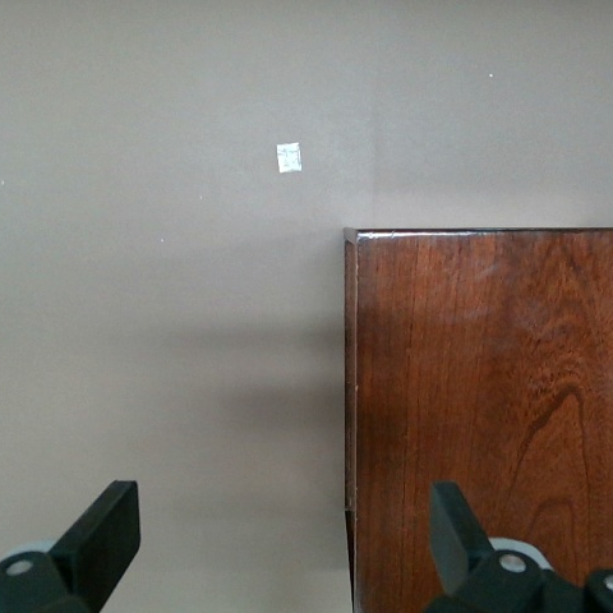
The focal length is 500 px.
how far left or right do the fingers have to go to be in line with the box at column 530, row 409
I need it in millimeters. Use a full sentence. Laterally, the box at column 530, row 409 lies away from the gripper tips by 166 millimetres to the right.
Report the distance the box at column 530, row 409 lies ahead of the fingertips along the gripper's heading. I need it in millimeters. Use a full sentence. The along-axis distance from the fingertips to the box at column 530, row 409 works out to 195 millimetres.
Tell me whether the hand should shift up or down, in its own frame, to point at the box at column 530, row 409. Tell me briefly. Go down.
